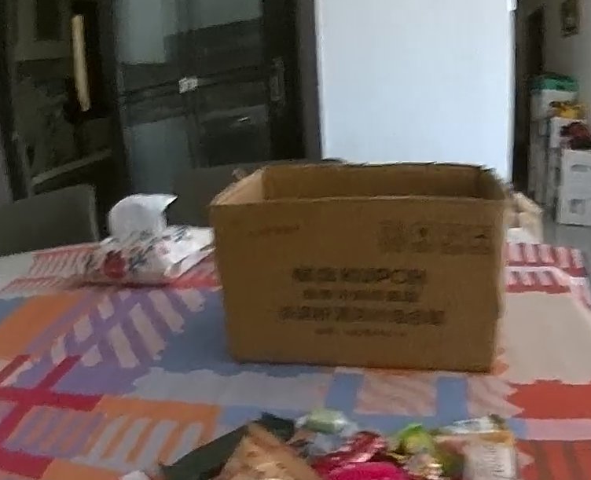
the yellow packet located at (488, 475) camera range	0.2m.
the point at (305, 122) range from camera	1.6m.
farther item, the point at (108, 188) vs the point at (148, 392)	The point at (108, 188).
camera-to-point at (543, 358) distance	0.4m.
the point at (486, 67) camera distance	1.4m.
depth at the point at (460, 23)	1.4m.
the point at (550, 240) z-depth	2.9m.
